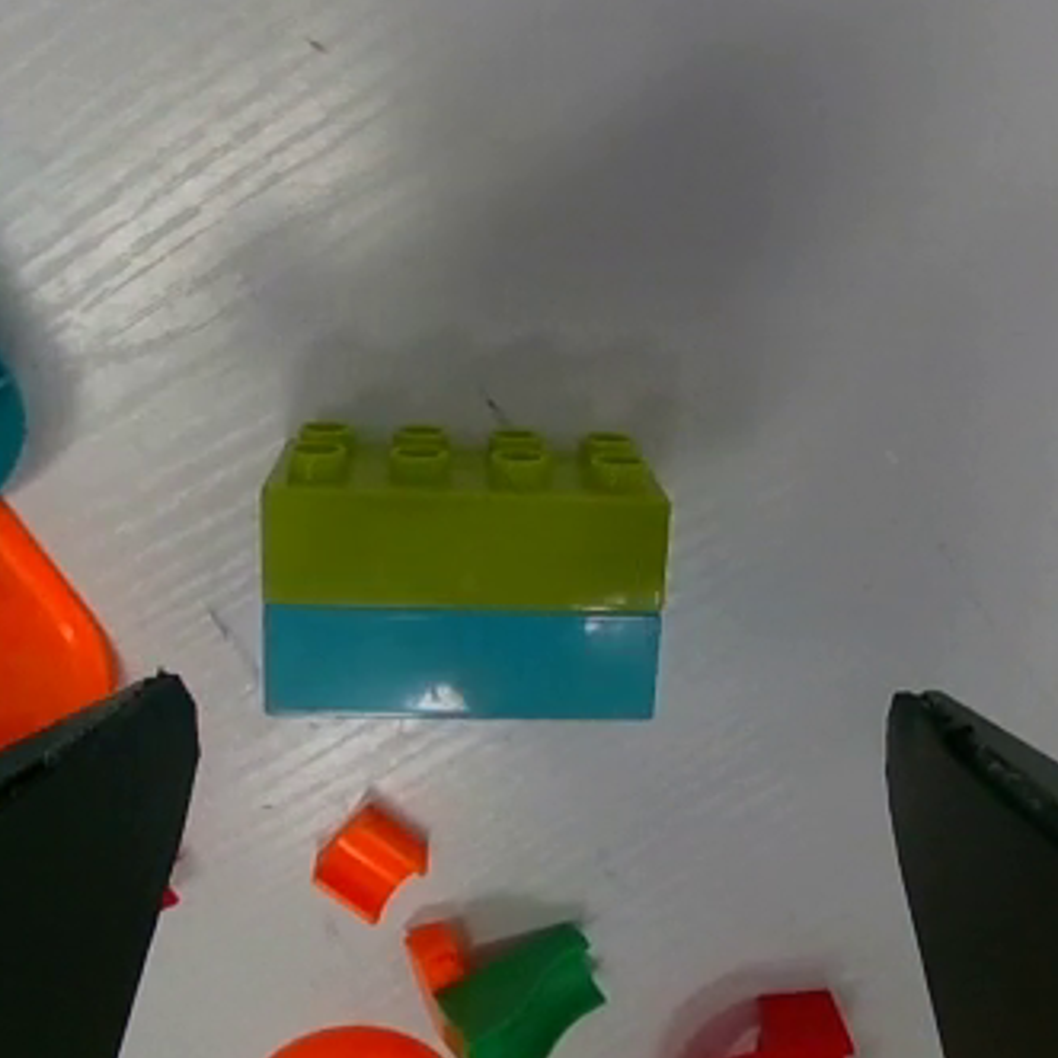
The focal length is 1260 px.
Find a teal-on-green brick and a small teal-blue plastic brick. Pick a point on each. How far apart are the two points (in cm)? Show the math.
Teal-on-green brick: at (509, 522), depth ~ 19.6 cm
Small teal-blue plastic brick: at (404, 663), depth ~ 20.1 cm
Gap across the image ~ 2.8 cm
Depth gap = 20.1 - 19.6 = 0.5 cm
Distance = sqrt(gap across the image**2 + depth gap**2) = sqrt(2.8**2 + 0.5**2) = 2.8 cm
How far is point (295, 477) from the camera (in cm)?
19.4
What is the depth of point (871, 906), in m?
0.263
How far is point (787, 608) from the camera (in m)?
0.238
